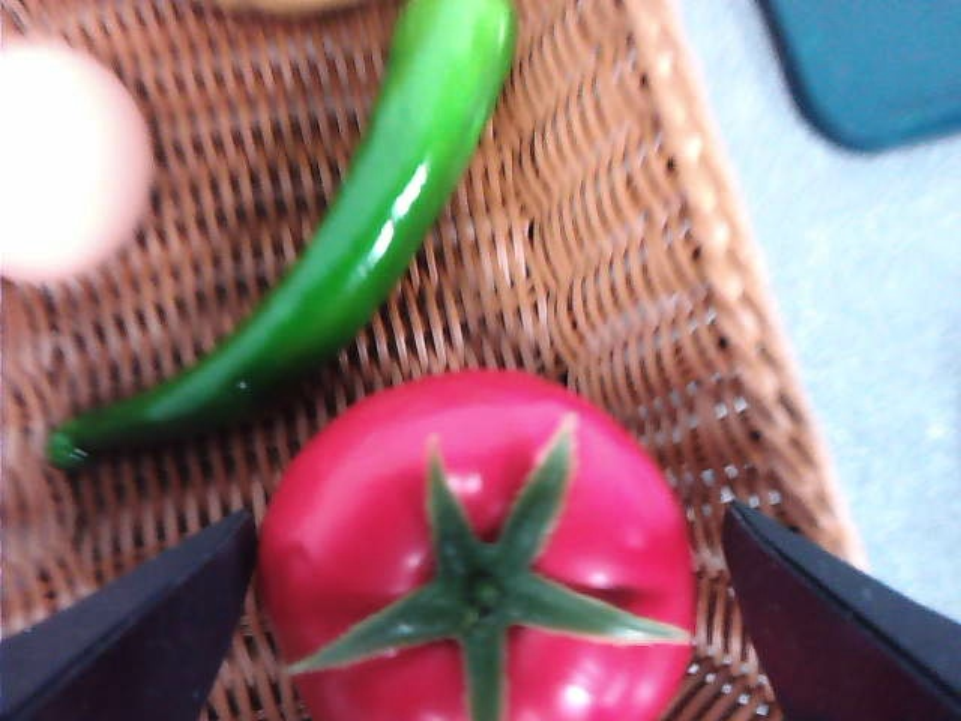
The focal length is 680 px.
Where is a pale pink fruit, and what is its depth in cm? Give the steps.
Pixel: (59, 159)
Edge pixels: (76, 50), (76, 278)
Size in the image = 278 - 50 = 228 px
Actual size: about 5.3 cm
Distance = focal length * actual size / size in the image = 680 * 5.3 / 228 = 15.8 cm
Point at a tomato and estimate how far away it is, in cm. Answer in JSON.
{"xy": [481, 543], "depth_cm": 11.2}
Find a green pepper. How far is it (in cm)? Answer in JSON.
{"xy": [361, 227], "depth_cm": 16.7}
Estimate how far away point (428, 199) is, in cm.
17.4
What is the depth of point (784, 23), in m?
0.230
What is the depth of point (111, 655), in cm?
8.4
